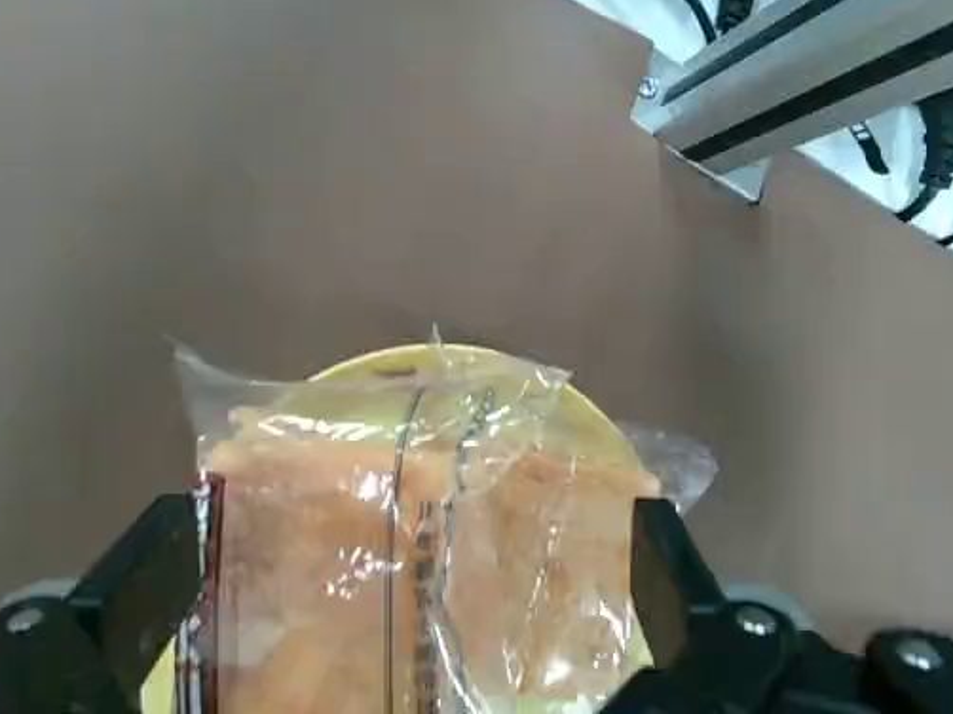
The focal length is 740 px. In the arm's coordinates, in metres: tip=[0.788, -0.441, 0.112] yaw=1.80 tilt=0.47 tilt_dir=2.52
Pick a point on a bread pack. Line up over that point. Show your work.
Bread pack: pixel (416, 515)
Spot straight below the gripper: (390, 493)
Offset right in the picture ≈ 0.007 m
Offset up in the picture ≈ -0.006 m
Picture right, in the arm's axes = (cos(yaw), sin(yaw)) = (cos(1.80), sin(1.80)) = (-0.227, 0.974)
Picture up, in the arm's axes = (-sin(yaw), cos(yaw)) = (-0.974, -0.227)
Move = offset right * picture right + offset up * picture up = 0.007 * (-0.227, 0.974) + (-0.006) * (-0.974, -0.227) = (0.004, 0.008) m
Goal = tip + move = (0.788, -0.441) + (0.004, 0.008) = (0.792, -0.433) m
Length of the move = sqrt(0.004^2 + 0.008^2) = 0.009 m
Already lined up (within 0.02 m)? 0.009 < 0.02, so yes
